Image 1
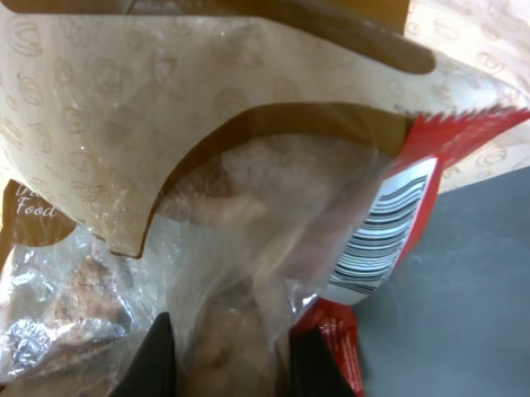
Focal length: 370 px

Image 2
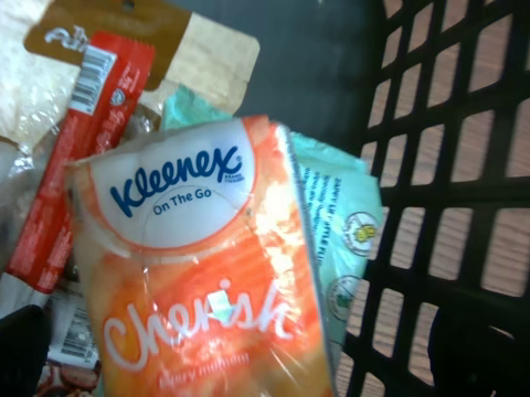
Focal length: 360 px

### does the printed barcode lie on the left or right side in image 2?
Left

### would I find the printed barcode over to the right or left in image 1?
Right

